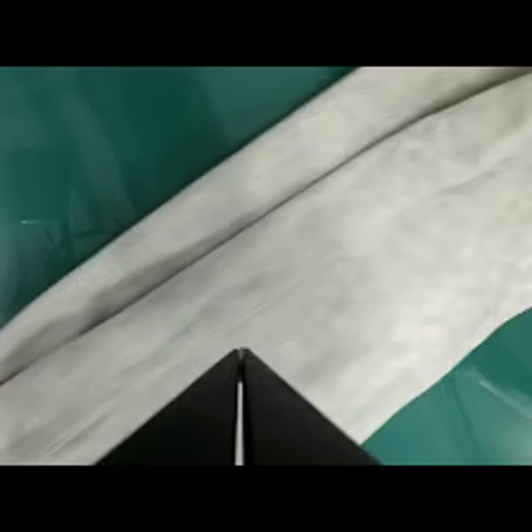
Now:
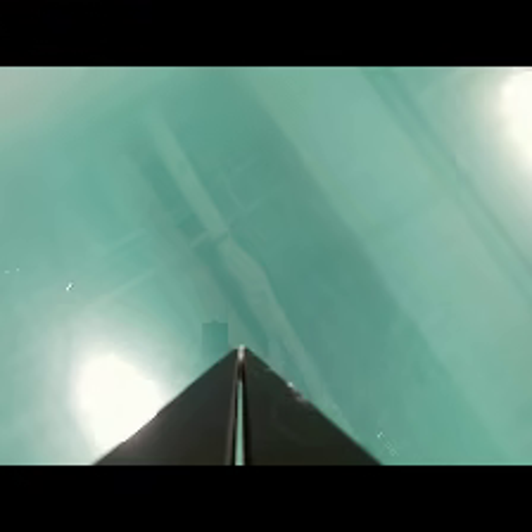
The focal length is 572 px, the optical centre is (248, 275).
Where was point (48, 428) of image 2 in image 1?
out of view
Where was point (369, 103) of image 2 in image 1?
out of view
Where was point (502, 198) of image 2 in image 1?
out of view
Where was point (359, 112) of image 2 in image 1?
out of view
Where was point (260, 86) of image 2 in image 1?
out of view
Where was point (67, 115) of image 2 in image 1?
out of view
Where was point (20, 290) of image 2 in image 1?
out of view
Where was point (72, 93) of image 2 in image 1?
out of view
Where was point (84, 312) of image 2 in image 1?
out of view
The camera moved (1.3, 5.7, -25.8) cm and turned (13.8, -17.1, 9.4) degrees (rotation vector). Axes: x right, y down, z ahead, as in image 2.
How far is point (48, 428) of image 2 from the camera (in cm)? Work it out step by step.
In image 1: out of view, so can't triangulate
Depth by eye ≈ 45.8 cm
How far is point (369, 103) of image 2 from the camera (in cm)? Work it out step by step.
In image 1: out of view, so can't triangulate
Depth by eye ≈ 49.6 cm
